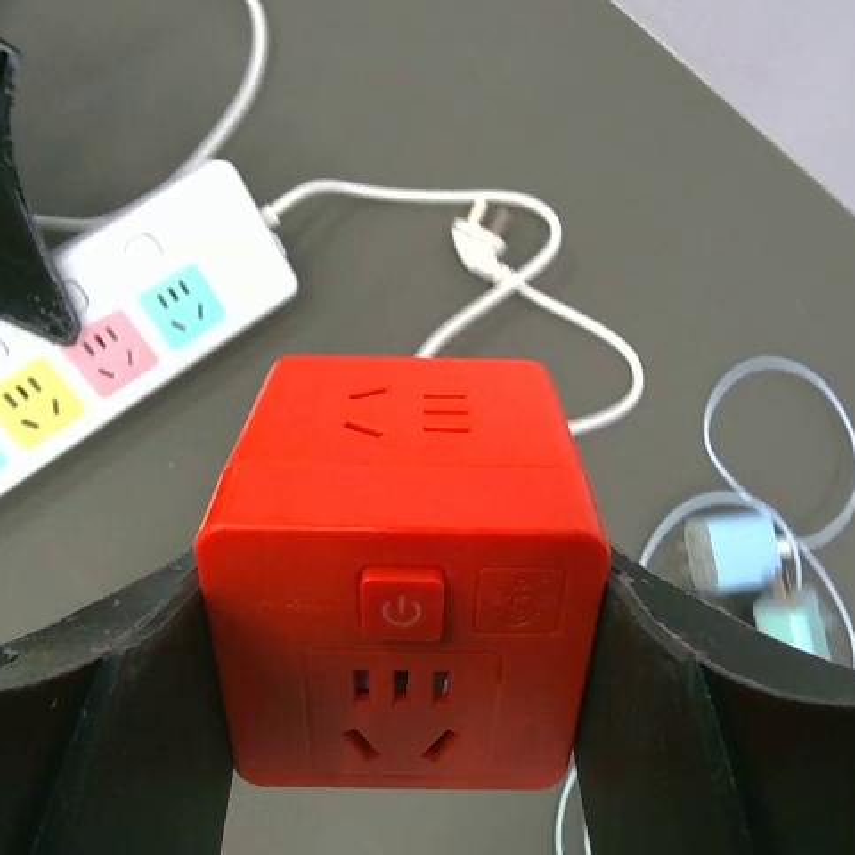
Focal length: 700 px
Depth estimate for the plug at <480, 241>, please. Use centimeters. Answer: 43.0cm
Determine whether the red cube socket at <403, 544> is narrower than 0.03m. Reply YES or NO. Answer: NO
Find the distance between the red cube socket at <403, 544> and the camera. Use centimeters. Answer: 9.7cm
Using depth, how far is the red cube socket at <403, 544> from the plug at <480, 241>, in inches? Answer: 14.2in
